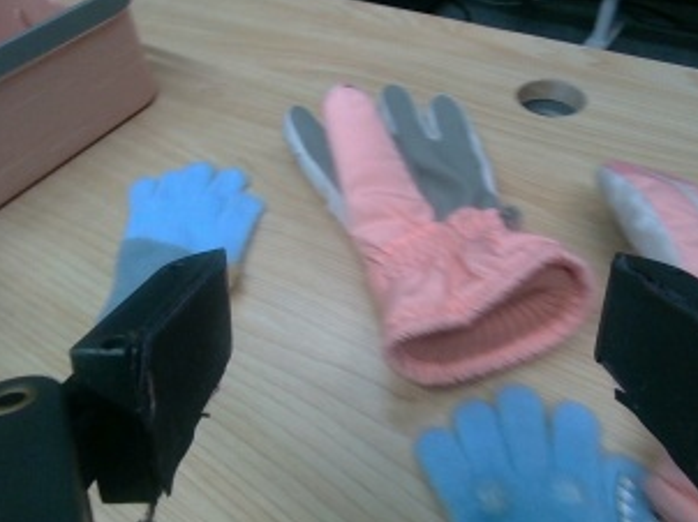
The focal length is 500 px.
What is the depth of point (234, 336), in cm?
25.4
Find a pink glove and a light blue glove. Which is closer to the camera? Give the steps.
Pink glove: at (481, 287), depth ≈ 20.5 cm
Light blue glove: at (197, 211), depth ≈ 30.1 cm
Compare the depths: 20.5 < 30.1
Closer to the camera: pink glove
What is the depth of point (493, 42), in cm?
42.7
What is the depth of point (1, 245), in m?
0.307
